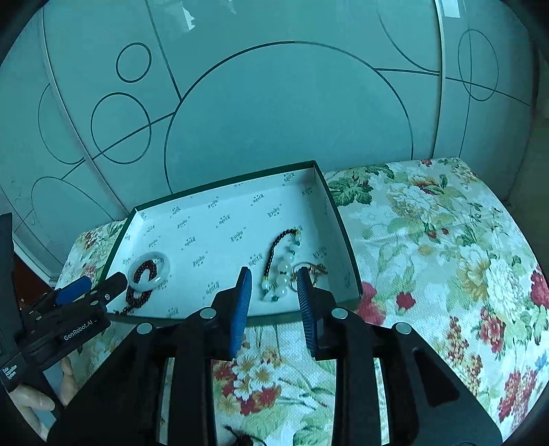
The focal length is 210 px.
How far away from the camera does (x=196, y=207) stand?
1.100ft

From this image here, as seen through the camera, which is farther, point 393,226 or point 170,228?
point 170,228

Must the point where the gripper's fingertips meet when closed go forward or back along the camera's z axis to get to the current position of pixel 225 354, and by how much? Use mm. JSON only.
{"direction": "back", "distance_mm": 68}

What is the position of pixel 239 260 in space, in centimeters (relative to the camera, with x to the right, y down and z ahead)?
(-4.2, 4.5, 24.4)

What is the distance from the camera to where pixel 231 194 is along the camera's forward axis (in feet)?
1.06

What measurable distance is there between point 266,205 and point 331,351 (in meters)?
0.25

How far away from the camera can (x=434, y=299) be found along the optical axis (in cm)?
15.5

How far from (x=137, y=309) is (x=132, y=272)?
6.0 centimetres

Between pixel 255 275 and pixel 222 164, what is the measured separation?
22.1 cm

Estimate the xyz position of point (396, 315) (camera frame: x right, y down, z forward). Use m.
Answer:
(0.113, 0.088, 0.159)

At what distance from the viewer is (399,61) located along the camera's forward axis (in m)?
0.22

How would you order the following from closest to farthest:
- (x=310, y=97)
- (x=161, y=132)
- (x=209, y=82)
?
1. (x=209, y=82)
2. (x=310, y=97)
3. (x=161, y=132)

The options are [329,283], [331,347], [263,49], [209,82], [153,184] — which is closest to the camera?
[331,347]

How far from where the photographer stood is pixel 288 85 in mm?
268

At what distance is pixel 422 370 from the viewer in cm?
4.5

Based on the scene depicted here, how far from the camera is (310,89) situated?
27.3 centimetres

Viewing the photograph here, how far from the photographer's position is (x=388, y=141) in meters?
0.33

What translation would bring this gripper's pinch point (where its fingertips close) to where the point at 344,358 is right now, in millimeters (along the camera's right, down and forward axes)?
(21, 7, -75)

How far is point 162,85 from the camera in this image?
246mm

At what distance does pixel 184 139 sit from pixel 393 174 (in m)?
0.35

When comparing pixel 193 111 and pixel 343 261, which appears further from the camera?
pixel 193 111

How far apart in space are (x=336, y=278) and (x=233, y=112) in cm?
27.6

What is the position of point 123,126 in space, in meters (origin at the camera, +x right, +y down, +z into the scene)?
(-0.274, -0.172, 0.281)

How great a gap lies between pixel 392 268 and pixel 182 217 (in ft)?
1.02

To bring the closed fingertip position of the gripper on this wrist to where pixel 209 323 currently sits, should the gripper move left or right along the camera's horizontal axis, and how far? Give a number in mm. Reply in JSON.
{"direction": "left", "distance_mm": 26}

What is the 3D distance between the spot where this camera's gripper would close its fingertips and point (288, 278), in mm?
85

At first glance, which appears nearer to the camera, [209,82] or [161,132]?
[209,82]
